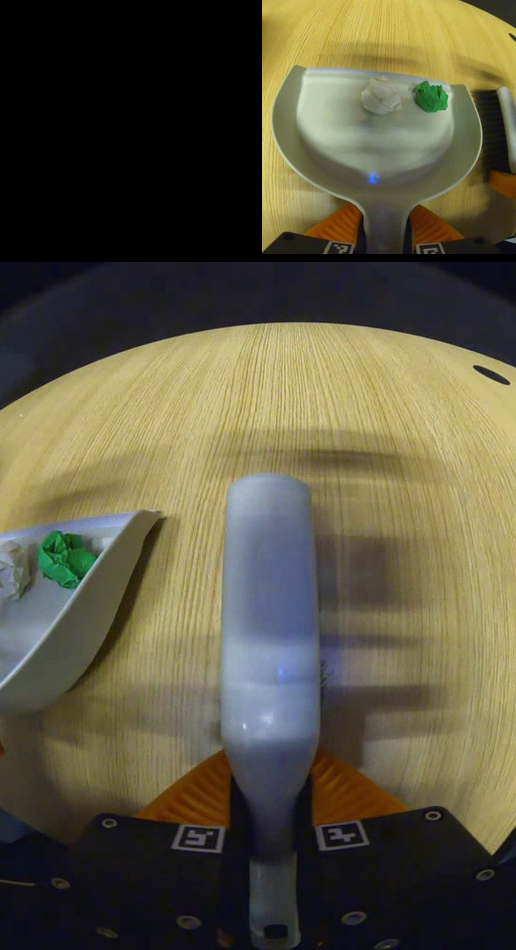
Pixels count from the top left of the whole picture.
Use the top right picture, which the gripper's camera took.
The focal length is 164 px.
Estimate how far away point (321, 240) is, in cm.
6.8
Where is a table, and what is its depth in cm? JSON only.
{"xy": [268, 188], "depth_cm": 14.4}
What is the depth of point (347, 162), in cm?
15.8
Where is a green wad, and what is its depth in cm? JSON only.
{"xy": [431, 96], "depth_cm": 17.3}
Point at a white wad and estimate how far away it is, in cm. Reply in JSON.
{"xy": [381, 95], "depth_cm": 16.0}
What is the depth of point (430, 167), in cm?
16.8
